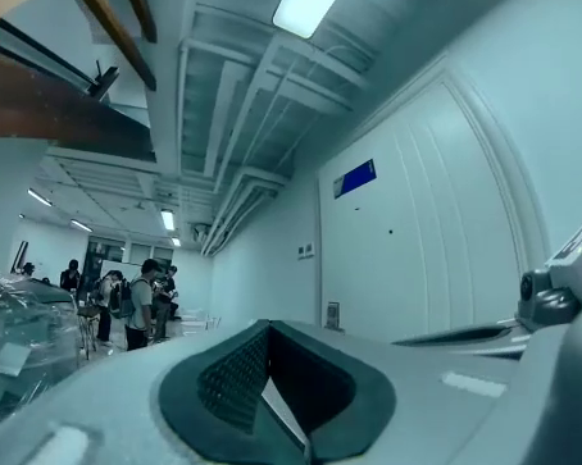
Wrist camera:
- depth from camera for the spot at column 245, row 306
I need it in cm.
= 234
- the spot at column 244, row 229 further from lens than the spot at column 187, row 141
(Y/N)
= Y
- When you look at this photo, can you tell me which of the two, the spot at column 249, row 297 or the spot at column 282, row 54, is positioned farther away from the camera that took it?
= spot at column 249, row 297
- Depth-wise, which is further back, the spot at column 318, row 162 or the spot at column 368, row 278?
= spot at column 318, row 162
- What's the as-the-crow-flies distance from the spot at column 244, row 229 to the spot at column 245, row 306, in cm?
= 113
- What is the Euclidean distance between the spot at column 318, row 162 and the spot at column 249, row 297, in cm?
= 175
